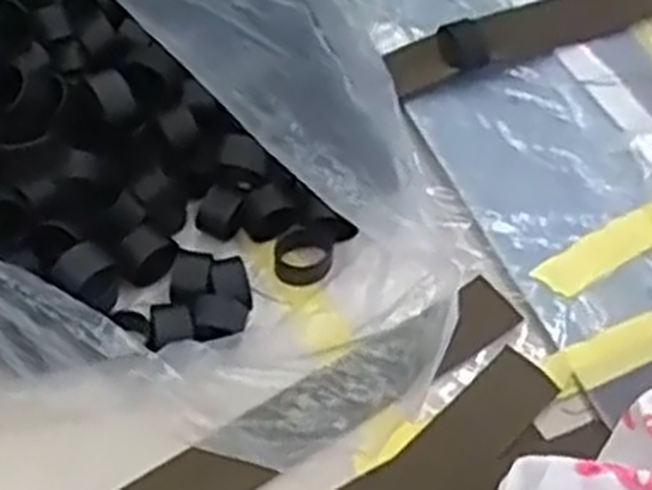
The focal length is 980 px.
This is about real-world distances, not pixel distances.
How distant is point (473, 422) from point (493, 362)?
0.03m

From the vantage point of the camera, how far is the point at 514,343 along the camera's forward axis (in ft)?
1.65

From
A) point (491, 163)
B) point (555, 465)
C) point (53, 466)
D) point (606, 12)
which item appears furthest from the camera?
point (606, 12)

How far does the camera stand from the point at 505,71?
60.0 cm

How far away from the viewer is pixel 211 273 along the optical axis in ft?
1.59

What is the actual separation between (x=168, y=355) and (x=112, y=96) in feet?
0.46

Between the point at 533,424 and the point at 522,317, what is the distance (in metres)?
0.06

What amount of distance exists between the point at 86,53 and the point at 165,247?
11.6cm

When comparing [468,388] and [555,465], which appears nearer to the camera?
[555,465]

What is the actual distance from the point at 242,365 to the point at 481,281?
0.469ft

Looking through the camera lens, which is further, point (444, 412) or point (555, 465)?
point (444, 412)

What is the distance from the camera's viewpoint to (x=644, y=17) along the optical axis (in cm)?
64.6

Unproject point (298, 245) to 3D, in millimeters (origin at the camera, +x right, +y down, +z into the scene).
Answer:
(-15, 0, 521)

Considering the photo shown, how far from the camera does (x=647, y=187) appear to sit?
557mm

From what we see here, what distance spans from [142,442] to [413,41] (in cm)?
30.2

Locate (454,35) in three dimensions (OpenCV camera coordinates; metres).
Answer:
(0.077, -0.126, 0.590)

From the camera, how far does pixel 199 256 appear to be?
1.616 feet

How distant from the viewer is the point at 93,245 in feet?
1.55

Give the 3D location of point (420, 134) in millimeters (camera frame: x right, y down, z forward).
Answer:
(54, -64, 567)

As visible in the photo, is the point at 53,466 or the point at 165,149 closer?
the point at 53,466

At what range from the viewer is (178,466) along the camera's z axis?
44.2 centimetres

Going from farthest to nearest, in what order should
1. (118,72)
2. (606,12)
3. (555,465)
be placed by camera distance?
(606,12)
(118,72)
(555,465)

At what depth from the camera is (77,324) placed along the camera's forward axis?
397 mm
